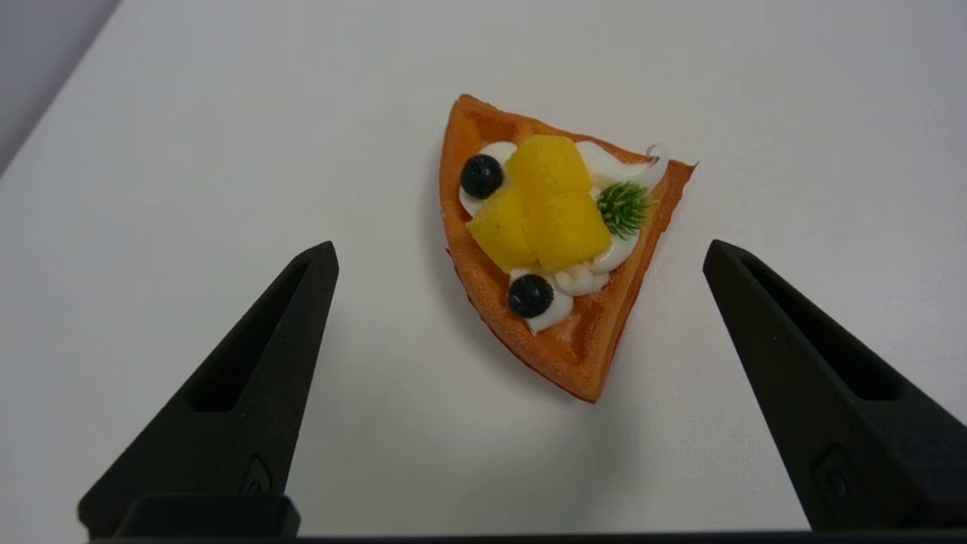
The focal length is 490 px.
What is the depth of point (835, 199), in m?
0.170
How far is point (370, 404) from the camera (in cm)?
19.0
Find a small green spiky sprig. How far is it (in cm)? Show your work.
Position in the image: (624, 208)
Edges: (612, 233), (632, 182)
Span in the image = √((632 − 612)² + (233 − 182)²) = 55 px
Physical span ≈ 1.7 cm
Distance from the camera = focal length × physical span / span in the image = 490 × 1.7 / 55 = 15.1 cm
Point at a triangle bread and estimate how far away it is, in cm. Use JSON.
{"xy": [555, 242], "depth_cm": 13.9}
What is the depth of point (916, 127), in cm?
16.9
